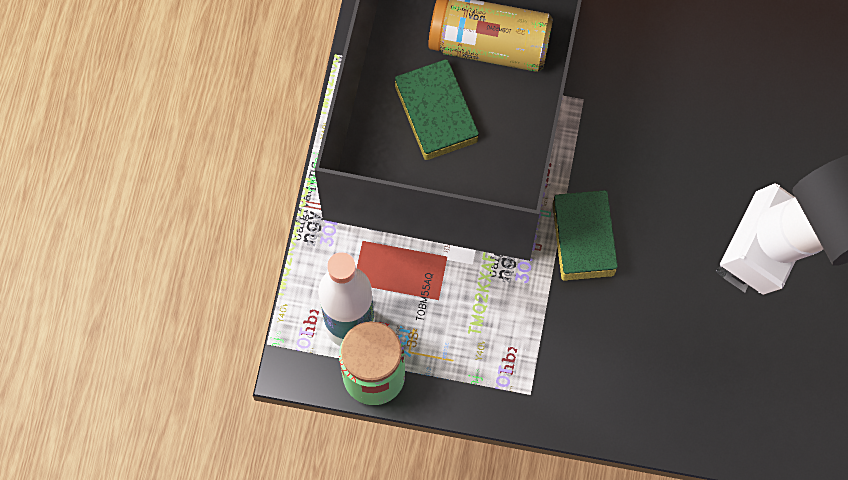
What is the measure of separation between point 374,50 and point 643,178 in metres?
0.378

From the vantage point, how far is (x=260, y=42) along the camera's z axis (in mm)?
3076

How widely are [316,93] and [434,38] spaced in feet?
3.289

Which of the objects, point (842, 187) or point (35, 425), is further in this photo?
point (35, 425)

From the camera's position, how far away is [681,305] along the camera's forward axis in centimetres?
201.2

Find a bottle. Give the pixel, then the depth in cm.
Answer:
(344, 297), 183.5 cm

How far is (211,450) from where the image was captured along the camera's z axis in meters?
2.830

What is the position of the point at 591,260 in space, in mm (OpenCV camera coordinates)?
(201, 25, 1994)

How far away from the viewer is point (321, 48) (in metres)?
3.072

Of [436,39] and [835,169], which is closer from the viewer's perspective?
[835,169]

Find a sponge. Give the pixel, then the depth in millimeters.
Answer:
[584,235], 2004 millimeters

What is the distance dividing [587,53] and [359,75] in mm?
293

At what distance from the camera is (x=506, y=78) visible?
210.4 centimetres

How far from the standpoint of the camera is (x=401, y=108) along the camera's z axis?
6.859 ft

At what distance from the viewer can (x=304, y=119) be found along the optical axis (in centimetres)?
302.7

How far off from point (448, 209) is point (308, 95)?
1.174 metres

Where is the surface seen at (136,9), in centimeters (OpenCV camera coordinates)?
(-53.7, -43.0, 309.8)

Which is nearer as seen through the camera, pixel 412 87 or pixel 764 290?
pixel 764 290

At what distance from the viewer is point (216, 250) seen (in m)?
2.945
